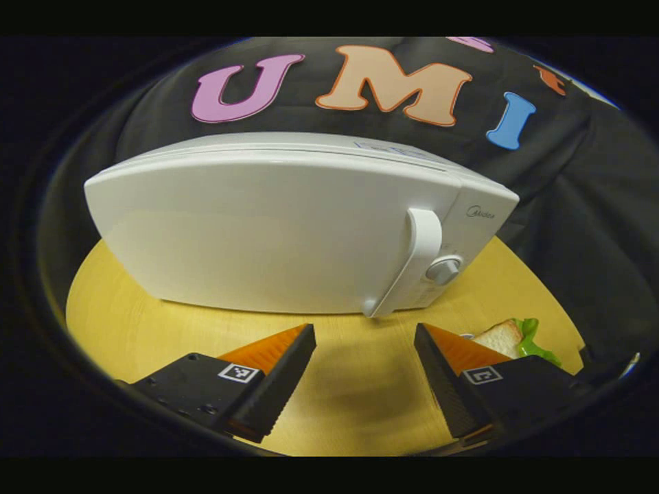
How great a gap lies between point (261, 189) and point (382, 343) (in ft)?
0.790

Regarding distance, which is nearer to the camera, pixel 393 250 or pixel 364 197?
pixel 364 197

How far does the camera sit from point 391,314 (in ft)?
0.936

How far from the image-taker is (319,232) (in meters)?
0.162

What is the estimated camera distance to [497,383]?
0.161ft

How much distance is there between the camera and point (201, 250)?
0.569 feet

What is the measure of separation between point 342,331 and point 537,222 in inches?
29.99

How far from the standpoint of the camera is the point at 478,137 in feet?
1.336

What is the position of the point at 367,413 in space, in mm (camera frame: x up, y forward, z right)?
(-204, 169, 30)

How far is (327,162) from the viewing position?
122 millimetres

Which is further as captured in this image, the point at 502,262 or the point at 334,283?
the point at 502,262

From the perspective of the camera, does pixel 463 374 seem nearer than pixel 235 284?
Yes

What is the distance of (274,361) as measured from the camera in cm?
9.6

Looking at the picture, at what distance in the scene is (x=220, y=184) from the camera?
0.417ft

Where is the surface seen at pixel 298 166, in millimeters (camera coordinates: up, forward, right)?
(54, 122, -20)

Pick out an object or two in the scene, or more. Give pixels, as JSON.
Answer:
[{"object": "pale wooden table", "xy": [152, 322]}]

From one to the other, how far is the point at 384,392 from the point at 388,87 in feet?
2.086

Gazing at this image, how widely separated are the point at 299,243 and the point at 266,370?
0.109 meters
